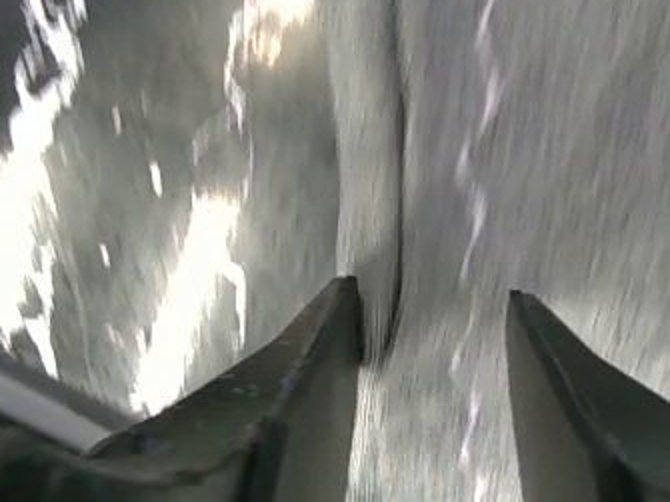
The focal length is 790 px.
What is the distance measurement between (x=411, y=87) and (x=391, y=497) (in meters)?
0.102

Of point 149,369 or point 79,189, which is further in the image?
point 149,369

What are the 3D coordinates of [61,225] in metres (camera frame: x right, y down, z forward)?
(-0.065, -0.007, 0.199)

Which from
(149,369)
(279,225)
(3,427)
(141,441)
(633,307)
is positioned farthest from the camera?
(3,427)

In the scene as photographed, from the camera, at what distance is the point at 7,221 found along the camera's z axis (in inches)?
8.06

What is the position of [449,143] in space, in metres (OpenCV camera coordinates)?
(0.021, -0.020, 0.144)

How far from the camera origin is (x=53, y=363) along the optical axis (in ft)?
0.758

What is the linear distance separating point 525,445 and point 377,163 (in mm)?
59

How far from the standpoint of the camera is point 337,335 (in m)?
0.124

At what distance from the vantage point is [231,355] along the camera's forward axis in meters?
0.205

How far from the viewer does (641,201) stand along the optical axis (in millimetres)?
139

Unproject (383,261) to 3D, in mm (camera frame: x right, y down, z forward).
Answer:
(10, 2, 162)

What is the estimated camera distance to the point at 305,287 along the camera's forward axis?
0.183 metres

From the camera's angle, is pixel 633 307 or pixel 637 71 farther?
pixel 633 307

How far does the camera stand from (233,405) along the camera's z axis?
93 millimetres

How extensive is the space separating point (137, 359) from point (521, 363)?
0.393ft

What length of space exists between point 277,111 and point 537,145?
53 mm

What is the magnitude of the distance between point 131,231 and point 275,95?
5.6 cm

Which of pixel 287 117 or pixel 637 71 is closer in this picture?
pixel 637 71

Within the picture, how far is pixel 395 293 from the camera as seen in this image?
16.4 centimetres

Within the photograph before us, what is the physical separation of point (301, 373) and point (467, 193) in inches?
2.38

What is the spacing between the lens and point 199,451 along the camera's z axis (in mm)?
79

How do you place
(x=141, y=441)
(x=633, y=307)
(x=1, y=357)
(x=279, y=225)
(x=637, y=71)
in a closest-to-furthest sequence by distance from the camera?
1. (x=141, y=441)
2. (x=637, y=71)
3. (x=633, y=307)
4. (x=279, y=225)
5. (x=1, y=357)
